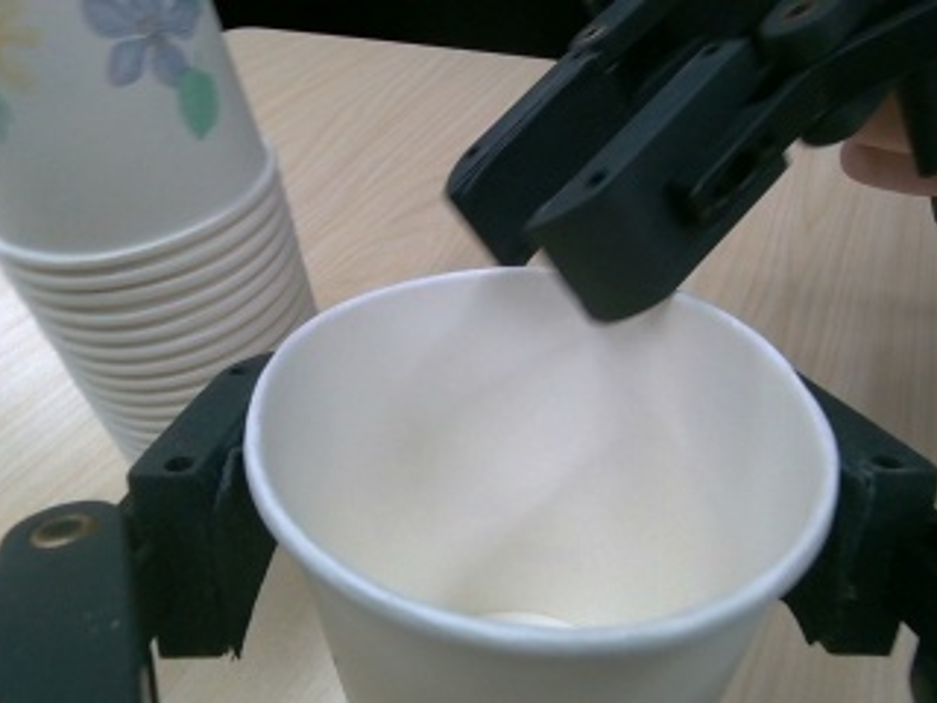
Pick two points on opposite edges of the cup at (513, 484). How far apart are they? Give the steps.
Physical span ≈ 5.9 cm
Opposite edges: (250, 484), (838, 484)
Apparent span = 838 − 250 = 588 px
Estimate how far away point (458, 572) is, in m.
0.12
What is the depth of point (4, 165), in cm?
12.6
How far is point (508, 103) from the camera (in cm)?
43.9
